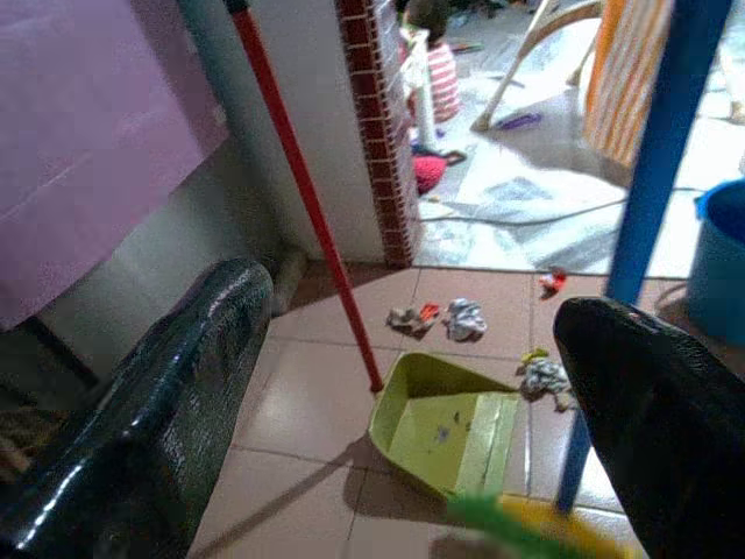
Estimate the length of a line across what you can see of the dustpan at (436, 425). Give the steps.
Physical size ≈ 26.2 cm
Opposite edges: (376, 404), (507, 451)
Apparent size = √((507 − 376)² + (451 − 404)²) = 139 px
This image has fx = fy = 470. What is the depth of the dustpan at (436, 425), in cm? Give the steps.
Depth = focal length × physical size ÷ apparent size = 470 × 26.2 ÷ 139 = 88.6 cm
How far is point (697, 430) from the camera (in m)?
0.061
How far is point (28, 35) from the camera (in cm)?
61.6
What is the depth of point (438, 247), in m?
1.358
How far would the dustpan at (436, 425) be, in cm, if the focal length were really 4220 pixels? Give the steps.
Depth = focal length × physical size ÷ apparent size = 4220 × 26.2 ÷ 139 = 795.4 cm
